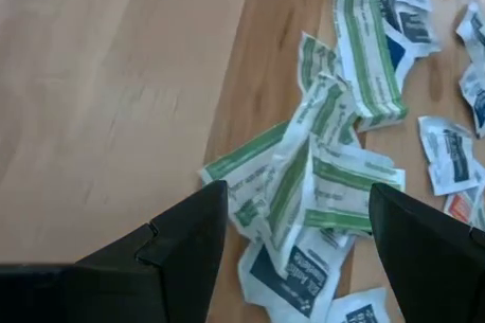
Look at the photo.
[request] Is the gripper's aim off the green strip seen at (231, 161) by no more than 1.1 centimetres?
[reply] no
[request] What's the planar correction from the current tool axis to the green-striped bandage packet seen at (358, 20)? A rough figure will do. Spell it out.
[reply] four centimetres right; five centimetres up
[request] The green strip seen at (231, 161) — how far ahead of the fingertips along the approach axis? A rough figure will do. Spell it out.
[reply] three centimetres
[request] Give me the depth of the green-striped bandage packet seen at (358, 20). A rough figure will do. Spell it out.
[reply] nineteen centimetres
